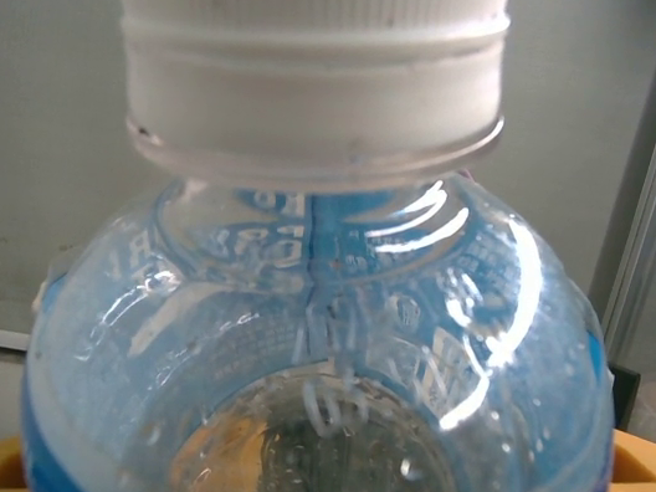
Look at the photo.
The spot at pixel <604, 237> lies at roughly 73.2 cm from the camera.
Looking at the spot at pixel <655, 401> and the spot at pixel <569, 73>, the one further back is the spot at pixel <655, 401>.
Comparing how far the spot at pixel <532, 122> and the spot at pixel <630, 460> are from the camera, the farther is the spot at pixel <532, 122>.
The spot at pixel <619, 177> lies at roughly 71.0 cm from the camera.
From where the picture was taken, the spot at pixel <14, 127> is about 68.8 cm away.
